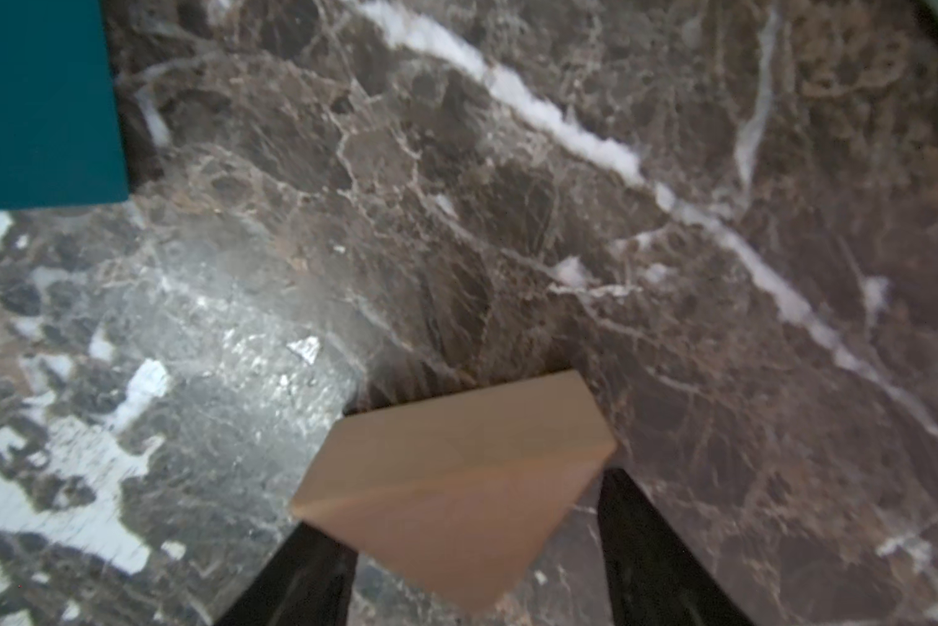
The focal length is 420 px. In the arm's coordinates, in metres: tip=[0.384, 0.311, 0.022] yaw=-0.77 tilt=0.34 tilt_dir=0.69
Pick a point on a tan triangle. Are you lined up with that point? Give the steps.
Tan triangle: pixel (455, 483)
Going straight down, the gripper lands at: (480, 468)
Error right in the image ≈ -0.007 m
Error up in the image ≈ 0.016 m (measured in the arm's xy plane; from this camera angle, the point appears below the landing spot)
Image right, in the arm's axes = (cos(yaw), sin(yaw)) = (cos(-0.77), sin(-0.77)) = (0.718, -0.696)
Image up, in the arm's axes = (-sin(yaw), cos(yaw)) = (0.696, 0.718)
Move = error right × image right + error up × image up = -0.007 × (0.718, -0.696) + 0.016 × (0.696, 0.718) = (0.006, 0.016) m
New position = tip + move = (0.384, 0.311) + (0.006, 0.016) = (0.390, 0.327) m
Distance to move = √(0.006² + 0.016²) = 0.017 m
Lined up (within 0.02 m)? 0.017 < 0.02, so yes
